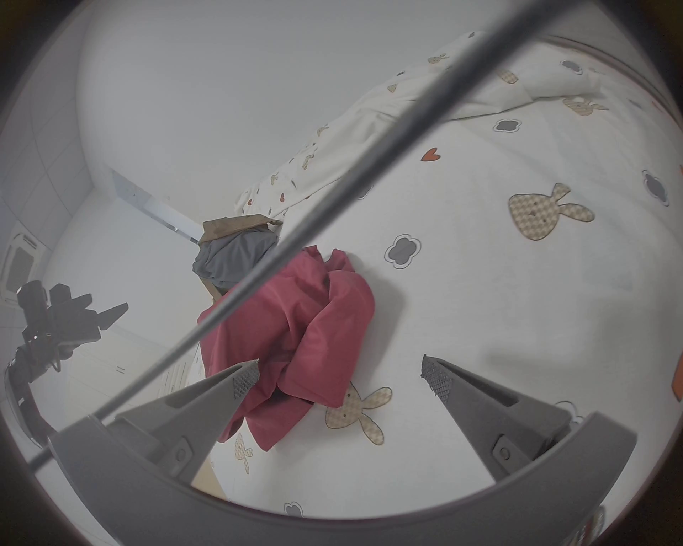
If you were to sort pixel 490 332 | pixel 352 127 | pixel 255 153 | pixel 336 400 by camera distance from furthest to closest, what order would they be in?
pixel 255 153, pixel 352 127, pixel 336 400, pixel 490 332

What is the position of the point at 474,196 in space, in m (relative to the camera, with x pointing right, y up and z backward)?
(0.154, 0.089, -0.174)

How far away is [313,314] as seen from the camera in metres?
0.167

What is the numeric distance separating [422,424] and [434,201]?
243 mm

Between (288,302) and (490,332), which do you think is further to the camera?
(288,302)

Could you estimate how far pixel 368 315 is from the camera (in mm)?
175

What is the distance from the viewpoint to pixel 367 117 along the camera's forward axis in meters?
0.344

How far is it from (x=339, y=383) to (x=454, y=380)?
11.9 cm

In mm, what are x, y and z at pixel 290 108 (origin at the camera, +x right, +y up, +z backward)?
(-256, 829, -717)

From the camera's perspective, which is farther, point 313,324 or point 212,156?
point 212,156

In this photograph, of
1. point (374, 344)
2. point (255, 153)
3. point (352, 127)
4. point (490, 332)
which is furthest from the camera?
point (255, 153)

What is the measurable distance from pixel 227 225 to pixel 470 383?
2.255 feet

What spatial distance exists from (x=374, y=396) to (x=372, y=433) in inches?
1.40

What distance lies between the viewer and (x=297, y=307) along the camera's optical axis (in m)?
0.165

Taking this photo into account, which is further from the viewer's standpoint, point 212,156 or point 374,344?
point 212,156

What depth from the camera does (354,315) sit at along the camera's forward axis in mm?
168

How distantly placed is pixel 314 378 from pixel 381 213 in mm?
244

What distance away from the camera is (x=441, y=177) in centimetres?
22.3

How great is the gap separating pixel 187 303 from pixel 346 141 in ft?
10.434

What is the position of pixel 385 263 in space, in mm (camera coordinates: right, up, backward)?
(55, 12, -226)

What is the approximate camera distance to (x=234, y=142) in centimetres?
90.0

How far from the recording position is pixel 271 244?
56.7 cm

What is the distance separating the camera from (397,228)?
0.239m
